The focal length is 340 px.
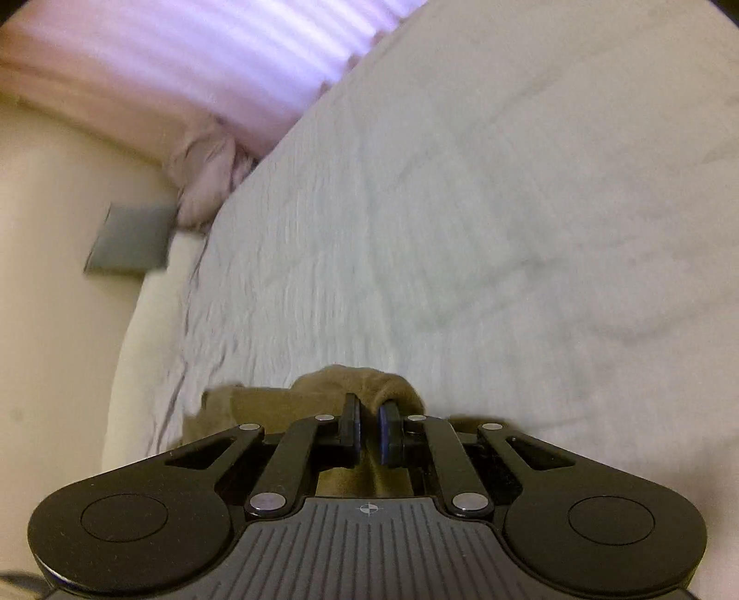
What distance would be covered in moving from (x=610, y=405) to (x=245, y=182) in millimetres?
1418

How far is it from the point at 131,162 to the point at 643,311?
225.0 cm

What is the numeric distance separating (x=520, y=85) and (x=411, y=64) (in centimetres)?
38.4

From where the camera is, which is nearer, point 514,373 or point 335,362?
point 514,373

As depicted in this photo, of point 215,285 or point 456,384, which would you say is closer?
point 456,384

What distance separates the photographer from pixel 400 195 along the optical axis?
0.515 meters

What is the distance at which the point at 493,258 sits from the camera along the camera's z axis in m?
0.361

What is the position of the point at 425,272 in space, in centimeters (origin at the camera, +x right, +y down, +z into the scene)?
(6.8, -6.2, 42.9)

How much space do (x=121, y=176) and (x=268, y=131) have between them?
2.877ft

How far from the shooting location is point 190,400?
77.4 cm

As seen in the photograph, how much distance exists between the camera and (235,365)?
0.750 metres

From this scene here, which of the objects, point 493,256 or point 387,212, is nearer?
point 493,256

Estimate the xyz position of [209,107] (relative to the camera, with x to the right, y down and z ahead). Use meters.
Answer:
(-0.836, -1.108, 1.392)

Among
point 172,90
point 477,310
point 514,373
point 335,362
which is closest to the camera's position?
point 514,373

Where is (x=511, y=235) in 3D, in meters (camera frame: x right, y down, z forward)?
(0.156, -0.096, 0.352)

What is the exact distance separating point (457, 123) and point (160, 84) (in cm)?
168.8

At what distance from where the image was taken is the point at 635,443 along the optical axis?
0.193 meters

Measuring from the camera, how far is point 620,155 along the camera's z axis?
26.5 centimetres

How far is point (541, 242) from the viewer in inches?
12.67

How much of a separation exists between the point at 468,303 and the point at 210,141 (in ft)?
5.529

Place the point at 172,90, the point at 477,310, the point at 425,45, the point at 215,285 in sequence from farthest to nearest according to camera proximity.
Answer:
the point at 172,90 > the point at 215,285 > the point at 425,45 > the point at 477,310

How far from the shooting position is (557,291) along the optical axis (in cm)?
29.6

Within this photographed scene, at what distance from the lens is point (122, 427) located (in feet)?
3.092
